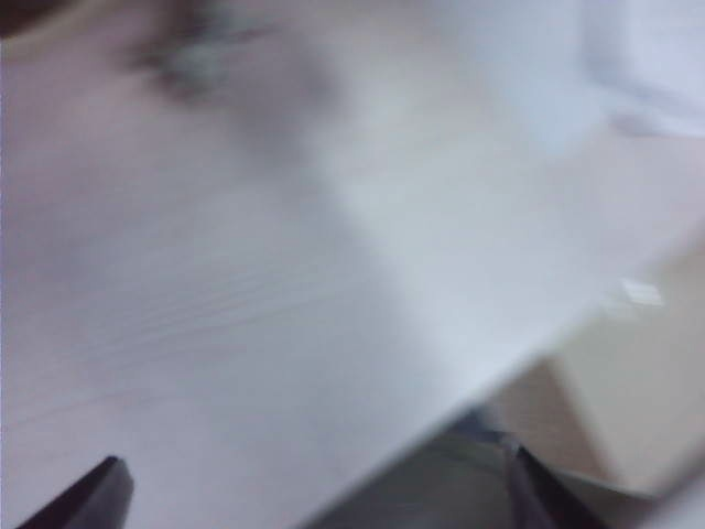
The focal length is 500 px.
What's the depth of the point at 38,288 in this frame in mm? 204
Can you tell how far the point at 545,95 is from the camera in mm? 294
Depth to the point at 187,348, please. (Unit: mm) 221
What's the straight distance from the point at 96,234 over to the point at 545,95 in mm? 249
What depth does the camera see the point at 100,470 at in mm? 88
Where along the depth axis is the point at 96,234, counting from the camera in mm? 211
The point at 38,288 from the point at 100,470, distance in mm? 146
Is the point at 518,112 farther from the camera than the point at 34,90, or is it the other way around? point at 518,112
